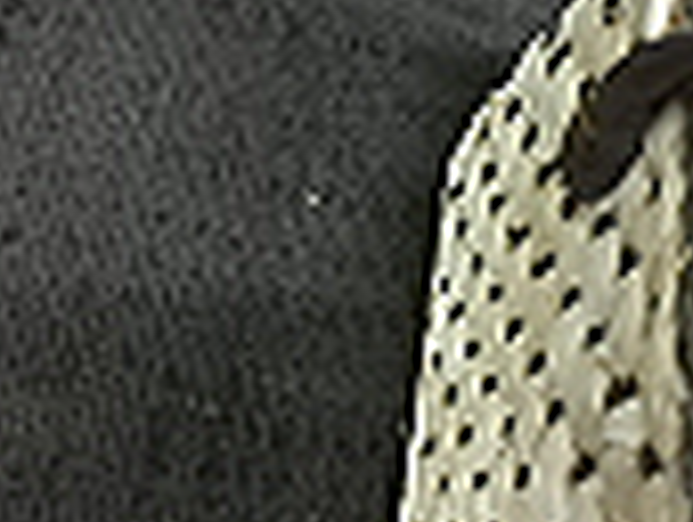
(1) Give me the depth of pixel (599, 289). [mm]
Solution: 158 millimetres
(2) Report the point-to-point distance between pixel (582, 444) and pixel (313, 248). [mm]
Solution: 156 millimetres
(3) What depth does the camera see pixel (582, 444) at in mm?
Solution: 149 millimetres
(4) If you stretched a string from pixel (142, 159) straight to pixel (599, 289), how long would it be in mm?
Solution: 183 millimetres
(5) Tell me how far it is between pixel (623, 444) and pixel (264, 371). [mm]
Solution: 156 millimetres
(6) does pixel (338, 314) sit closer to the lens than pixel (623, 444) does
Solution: No
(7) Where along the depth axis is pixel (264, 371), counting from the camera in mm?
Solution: 265 millimetres
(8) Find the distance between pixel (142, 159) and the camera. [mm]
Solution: 282 millimetres
